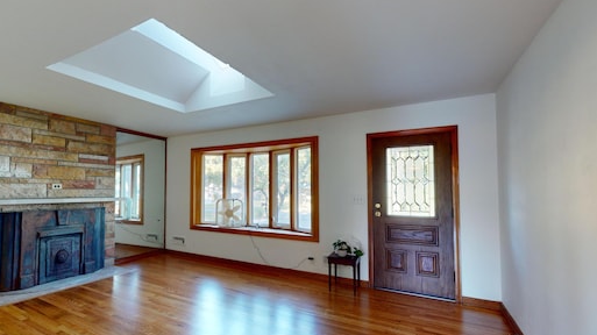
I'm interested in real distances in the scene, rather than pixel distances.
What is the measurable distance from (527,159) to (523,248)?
0.72 meters

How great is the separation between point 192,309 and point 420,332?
2.18m

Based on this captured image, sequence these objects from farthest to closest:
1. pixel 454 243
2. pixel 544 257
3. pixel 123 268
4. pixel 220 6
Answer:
pixel 123 268, pixel 454 243, pixel 544 257, pixel 220 6

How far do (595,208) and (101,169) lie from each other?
5288 mm

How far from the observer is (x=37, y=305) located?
2783mm

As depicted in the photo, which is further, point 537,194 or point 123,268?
point 123,268

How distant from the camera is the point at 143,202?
5.58m

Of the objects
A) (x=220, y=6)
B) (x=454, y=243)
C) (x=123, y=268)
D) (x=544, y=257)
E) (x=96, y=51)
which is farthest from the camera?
(x=123, y=268)

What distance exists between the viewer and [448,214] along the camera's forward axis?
3567 mm

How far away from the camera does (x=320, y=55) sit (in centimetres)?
237

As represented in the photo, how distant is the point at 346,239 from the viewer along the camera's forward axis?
3.98 metres

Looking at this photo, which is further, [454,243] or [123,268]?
[123,268]

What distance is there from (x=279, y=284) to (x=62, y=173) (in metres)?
3.39

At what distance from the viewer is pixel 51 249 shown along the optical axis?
3.50 metres

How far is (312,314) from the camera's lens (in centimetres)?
291

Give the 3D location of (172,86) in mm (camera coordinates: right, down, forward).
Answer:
(-1593, -1012, 3574)

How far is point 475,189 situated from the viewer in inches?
136

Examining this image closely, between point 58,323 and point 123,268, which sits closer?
point 58,323

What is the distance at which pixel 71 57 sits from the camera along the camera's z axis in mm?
2428

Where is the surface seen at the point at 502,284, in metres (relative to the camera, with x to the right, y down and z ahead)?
(2.10, 1.23, 3.24)

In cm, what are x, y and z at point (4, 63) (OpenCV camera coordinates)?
(-246, -87, 224)

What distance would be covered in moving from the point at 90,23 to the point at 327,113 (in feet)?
9.40

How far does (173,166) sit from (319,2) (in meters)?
4.64
